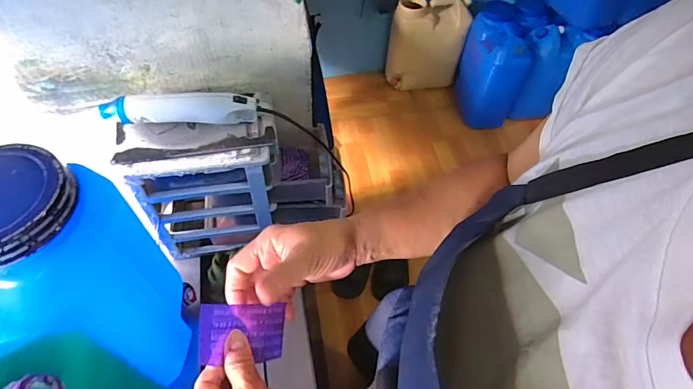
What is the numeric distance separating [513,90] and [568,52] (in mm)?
252

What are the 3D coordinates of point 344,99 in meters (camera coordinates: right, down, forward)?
(-0.010, -0.470, 2.016)

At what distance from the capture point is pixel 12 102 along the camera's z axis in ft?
2.165

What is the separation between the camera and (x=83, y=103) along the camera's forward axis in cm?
64.6

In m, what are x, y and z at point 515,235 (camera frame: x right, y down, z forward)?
(0.109, 0.026, 0.265)

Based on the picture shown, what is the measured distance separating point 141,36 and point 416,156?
57.37 inches

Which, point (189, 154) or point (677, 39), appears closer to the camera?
point (677, 39)

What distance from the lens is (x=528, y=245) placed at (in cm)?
25.4

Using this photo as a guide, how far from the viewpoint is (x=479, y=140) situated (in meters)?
2.011

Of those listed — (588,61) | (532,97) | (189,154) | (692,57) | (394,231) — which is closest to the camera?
(692,57)

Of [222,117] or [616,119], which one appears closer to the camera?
[616,119]

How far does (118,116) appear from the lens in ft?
1.968

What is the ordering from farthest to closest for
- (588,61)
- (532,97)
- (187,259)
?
(532,97) → (187,259) → (588,61)

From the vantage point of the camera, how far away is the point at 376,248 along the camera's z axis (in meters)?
0.383

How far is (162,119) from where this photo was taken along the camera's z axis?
0.607 metres

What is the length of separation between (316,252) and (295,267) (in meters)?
0.024

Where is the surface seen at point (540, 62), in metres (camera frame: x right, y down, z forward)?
(0.799, -0.541, 1.688)

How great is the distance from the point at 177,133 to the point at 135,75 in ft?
0.363

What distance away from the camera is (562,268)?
0.229 m

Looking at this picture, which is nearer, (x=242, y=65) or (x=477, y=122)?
(x=242, y=65)

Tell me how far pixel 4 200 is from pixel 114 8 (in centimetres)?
31.8

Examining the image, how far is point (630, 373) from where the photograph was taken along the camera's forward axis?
17.9cm

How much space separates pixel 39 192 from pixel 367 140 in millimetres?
1650
